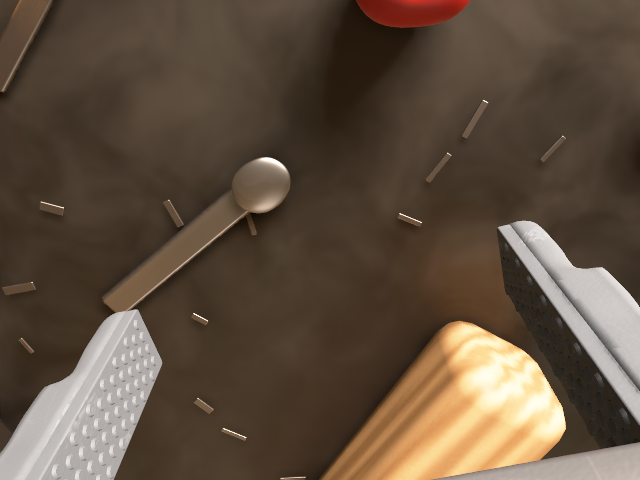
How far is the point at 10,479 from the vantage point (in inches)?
4.01

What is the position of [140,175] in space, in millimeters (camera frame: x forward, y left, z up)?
(312, 102, 37)

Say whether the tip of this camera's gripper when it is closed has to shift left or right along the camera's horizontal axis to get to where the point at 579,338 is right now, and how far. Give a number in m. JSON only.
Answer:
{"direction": "right", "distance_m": 0.047}

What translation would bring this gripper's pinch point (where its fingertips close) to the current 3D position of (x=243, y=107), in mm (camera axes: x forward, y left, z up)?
(142, 41, 88)

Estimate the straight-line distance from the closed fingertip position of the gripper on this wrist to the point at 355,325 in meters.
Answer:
0.206

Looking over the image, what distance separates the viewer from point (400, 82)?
0.290m

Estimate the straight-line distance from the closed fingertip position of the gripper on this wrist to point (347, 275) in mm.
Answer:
187

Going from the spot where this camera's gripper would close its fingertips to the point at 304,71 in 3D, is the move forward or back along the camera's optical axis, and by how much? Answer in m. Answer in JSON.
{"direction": "forward", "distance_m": 0.134}

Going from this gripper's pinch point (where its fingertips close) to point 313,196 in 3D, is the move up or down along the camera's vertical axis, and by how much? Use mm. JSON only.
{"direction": "up", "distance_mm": 42}

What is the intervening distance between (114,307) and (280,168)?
14.1cm

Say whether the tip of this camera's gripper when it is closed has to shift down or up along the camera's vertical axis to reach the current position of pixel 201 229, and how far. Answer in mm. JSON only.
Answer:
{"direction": "up", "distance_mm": 23}

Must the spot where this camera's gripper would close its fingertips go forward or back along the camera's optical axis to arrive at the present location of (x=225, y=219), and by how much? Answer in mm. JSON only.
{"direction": "forward", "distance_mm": 163}

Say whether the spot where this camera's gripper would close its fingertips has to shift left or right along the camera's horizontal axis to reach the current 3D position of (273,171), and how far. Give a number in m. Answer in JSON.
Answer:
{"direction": "left", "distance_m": 0.025}

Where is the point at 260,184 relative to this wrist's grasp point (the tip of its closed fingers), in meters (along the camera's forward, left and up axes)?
(0.146, 0.032, 0.047)

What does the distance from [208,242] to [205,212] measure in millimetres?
19

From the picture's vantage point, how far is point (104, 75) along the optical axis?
289mm

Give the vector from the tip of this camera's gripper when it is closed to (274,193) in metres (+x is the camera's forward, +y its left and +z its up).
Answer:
(0.149, 0.025, 0.042)

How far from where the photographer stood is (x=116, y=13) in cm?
27.6

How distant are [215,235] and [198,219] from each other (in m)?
0.014

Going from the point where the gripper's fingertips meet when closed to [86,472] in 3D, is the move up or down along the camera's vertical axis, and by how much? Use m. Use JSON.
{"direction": "down", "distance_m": 0.033}
